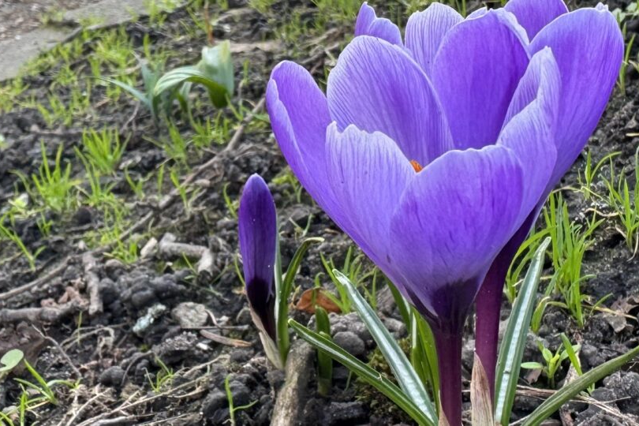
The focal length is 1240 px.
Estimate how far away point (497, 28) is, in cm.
26.8
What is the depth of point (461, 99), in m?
0.275
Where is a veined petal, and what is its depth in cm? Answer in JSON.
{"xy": [534, 127], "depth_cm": 25.2}
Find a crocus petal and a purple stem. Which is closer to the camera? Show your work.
Crocus petal: at (455, 226), depth ≈ 25.5 cm
Purple stem: at (495, 299), depth ≈ 29.9 cm
Compare the depths: 25.5 < 29.9
Answer: crocus petal
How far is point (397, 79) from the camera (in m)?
0.271
